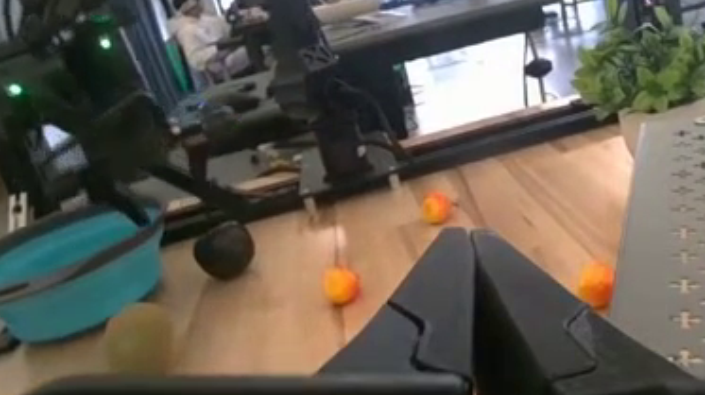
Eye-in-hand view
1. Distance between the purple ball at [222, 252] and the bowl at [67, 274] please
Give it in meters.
0.134
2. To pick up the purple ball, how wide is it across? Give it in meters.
0.054
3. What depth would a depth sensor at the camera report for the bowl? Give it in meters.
0.530
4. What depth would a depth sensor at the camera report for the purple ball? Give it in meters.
0.604
